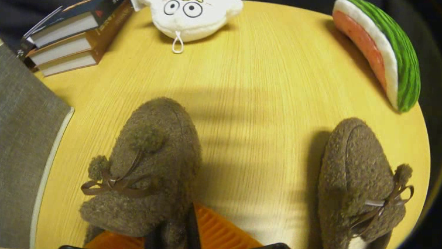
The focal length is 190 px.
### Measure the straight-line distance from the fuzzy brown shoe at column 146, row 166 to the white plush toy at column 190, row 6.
27 cm

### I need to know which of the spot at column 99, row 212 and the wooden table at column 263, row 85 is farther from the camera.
the wooden table at column 263, row 85

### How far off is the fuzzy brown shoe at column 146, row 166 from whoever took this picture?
11 cm

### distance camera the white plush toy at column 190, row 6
24 cm

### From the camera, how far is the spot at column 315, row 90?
24 cm

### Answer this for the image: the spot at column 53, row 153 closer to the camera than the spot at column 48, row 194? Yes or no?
no

